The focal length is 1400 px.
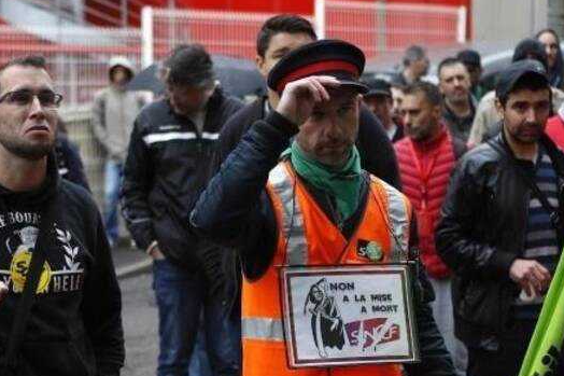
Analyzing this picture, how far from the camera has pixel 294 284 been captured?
3.81 m

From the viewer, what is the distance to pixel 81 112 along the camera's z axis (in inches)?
706

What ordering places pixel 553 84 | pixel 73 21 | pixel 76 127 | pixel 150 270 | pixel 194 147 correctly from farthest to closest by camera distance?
pixel 73 21 > pixel 76 127 > pixel 150 270 > pixel 553 84 > pixel 194 147

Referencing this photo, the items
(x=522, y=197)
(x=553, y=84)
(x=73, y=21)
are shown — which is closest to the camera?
(x=522, y=197)

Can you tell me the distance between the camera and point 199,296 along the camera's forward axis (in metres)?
7.06

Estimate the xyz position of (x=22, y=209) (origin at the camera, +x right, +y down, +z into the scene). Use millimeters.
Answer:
(-752, 62, 4051)

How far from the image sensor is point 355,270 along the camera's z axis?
12.7ft

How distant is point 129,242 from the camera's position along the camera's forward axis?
16.6 m

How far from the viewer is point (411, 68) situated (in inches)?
505

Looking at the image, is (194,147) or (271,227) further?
(194,147)

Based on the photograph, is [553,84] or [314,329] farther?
[553,84]

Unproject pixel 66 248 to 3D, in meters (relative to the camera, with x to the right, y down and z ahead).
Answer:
(-0.63, 0.18, 4.09)

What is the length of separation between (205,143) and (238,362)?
1170 millimetres

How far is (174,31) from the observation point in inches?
750

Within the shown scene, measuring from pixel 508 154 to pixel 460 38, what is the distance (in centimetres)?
2035

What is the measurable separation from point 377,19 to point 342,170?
753 inches

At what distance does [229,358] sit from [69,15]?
15.9 metres

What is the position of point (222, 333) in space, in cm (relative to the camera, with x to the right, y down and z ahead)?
(-30, 72, 696)

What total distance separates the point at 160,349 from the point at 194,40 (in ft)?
41.1

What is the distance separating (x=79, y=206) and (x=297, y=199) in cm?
75

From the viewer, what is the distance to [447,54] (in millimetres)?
18534

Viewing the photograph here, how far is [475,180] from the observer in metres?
5.57

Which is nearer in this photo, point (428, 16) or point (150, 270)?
point (150, 270)
